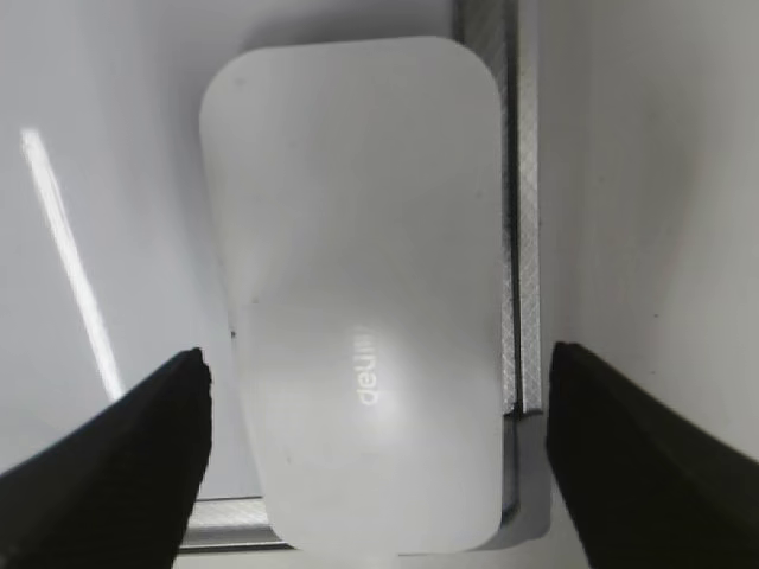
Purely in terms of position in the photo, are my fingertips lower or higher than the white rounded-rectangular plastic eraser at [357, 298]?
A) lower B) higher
A) lower
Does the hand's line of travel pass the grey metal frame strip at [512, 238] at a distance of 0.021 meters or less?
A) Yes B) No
B) No
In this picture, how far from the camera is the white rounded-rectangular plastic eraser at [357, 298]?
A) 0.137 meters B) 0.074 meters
A) 0.137 meters
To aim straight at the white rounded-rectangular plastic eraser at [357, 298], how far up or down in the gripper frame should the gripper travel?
0.009 meters up
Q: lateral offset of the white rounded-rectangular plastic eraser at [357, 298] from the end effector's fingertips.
0.004 meters to the left
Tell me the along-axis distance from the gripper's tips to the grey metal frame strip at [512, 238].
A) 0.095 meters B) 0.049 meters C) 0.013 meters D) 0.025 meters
B) 0.049 meters
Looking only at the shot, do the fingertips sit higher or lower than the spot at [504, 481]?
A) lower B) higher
B) higher
